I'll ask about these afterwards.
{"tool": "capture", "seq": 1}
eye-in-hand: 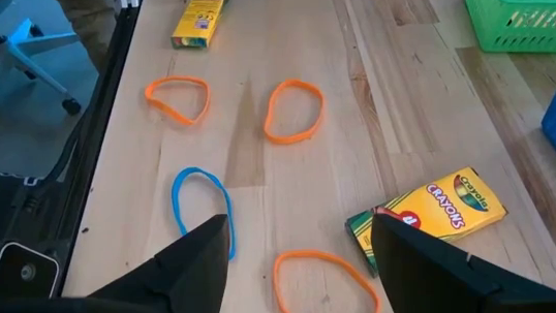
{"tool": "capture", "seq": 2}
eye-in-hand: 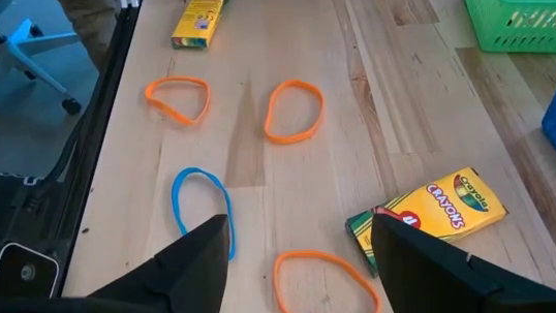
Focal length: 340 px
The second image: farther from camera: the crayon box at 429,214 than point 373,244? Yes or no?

yes

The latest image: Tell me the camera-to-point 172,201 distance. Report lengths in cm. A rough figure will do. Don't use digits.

twenty-four centimetres

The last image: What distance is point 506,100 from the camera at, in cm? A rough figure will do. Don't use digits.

twenty-eight centimetres

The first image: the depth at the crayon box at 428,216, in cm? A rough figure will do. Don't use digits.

twenty-one centimetres

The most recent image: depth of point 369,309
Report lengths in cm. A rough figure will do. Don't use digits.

nineteen centimetres

